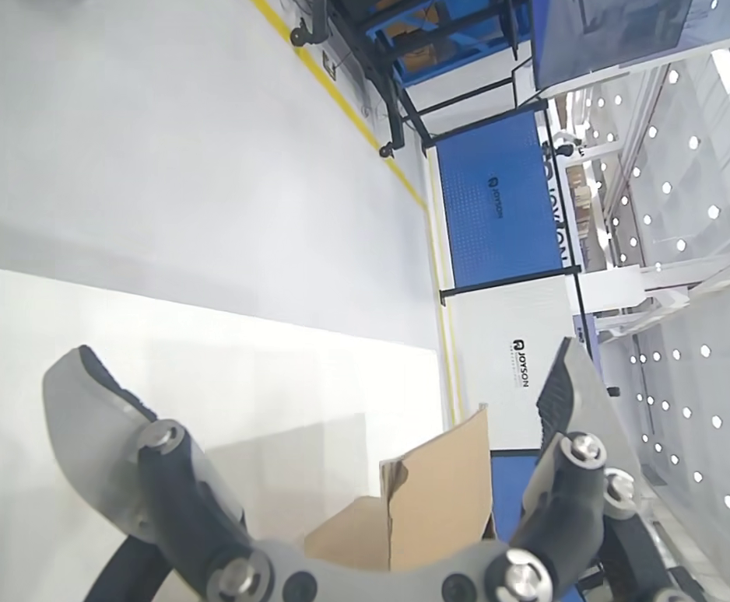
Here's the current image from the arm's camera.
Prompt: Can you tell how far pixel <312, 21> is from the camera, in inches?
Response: roughly 68.5 inches

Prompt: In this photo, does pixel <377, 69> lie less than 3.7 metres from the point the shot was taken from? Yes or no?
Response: yes

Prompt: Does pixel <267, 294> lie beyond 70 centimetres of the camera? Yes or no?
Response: yes

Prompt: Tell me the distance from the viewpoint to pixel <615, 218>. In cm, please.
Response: roughly 578.9 centimetres

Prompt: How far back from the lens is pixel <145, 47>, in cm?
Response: roughly 102.6 centimetres

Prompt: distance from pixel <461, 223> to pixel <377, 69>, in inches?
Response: roughly 59.1 inches

